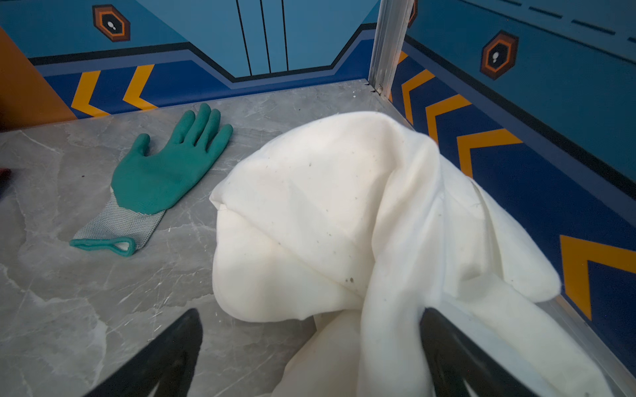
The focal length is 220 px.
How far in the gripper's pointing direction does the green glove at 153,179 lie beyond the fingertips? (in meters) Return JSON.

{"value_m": 0.176}

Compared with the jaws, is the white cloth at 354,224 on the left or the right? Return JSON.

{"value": "right"}

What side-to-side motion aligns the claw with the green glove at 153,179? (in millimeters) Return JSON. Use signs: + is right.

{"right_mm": -179}

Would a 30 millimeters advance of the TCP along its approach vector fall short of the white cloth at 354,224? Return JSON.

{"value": true}

